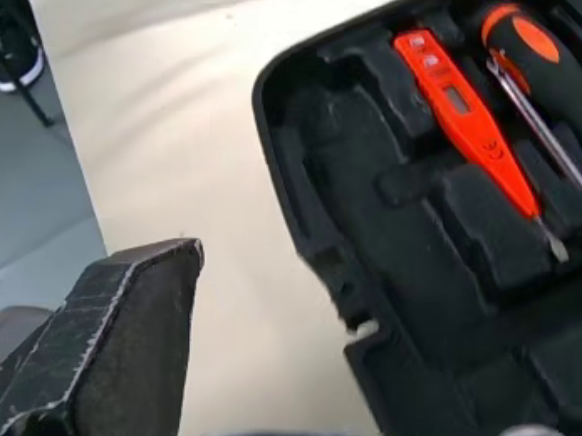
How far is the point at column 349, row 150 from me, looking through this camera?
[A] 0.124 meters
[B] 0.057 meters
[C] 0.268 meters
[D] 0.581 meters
C

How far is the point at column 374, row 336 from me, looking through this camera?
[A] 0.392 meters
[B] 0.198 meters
B

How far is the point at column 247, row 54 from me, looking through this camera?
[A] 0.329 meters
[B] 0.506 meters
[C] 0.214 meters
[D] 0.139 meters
A

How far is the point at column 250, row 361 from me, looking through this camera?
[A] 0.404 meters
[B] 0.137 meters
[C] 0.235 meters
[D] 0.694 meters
C

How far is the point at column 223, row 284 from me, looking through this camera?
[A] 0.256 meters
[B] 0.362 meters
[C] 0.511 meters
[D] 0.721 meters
A

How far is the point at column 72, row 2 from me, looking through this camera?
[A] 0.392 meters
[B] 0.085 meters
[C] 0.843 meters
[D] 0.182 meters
A

